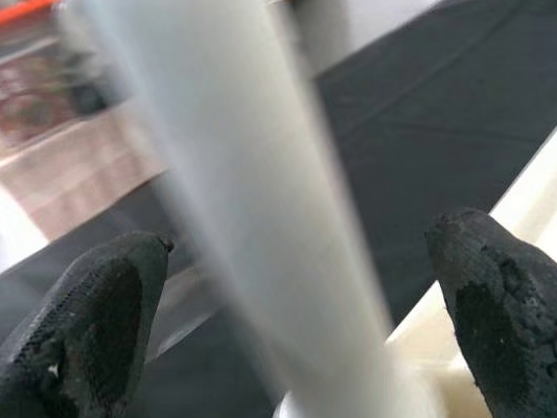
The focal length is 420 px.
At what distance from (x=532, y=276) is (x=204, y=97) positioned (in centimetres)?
7.2

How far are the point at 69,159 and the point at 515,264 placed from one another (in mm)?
1036

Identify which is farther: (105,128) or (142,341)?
(105,128)

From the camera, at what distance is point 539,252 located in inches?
2.91

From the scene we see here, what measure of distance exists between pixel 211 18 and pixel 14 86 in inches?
38.38

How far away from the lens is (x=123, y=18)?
86 millimetres

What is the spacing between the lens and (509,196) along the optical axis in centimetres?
25.0

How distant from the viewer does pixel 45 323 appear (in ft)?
0.202

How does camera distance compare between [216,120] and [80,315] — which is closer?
[80,315]

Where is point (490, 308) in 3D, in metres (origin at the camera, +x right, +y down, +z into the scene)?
(0.037, 0.017, 0.076)

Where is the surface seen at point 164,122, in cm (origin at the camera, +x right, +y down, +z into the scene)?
(-2.7, -2.0, 9.7)

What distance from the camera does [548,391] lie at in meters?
0.065

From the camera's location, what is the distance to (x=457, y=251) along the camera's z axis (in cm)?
8.6

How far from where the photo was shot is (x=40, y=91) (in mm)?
888

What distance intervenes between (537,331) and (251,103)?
70 millimetres

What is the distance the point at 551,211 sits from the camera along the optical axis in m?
0.231

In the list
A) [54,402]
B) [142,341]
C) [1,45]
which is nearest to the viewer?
[54,402]

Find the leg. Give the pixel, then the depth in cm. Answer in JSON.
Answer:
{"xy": [251, 208], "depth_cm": 10.4}
